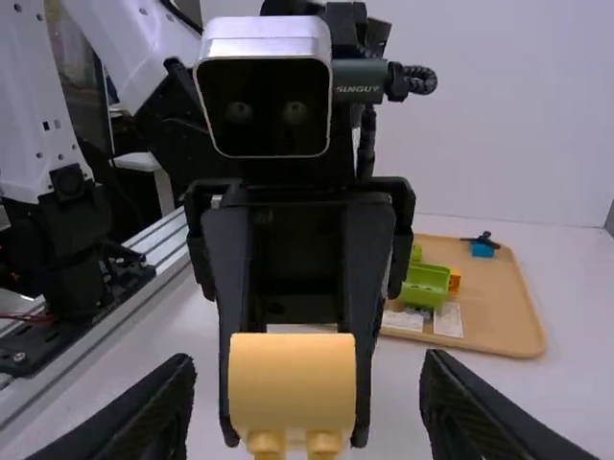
The block sits 9 centimeters from the camera.
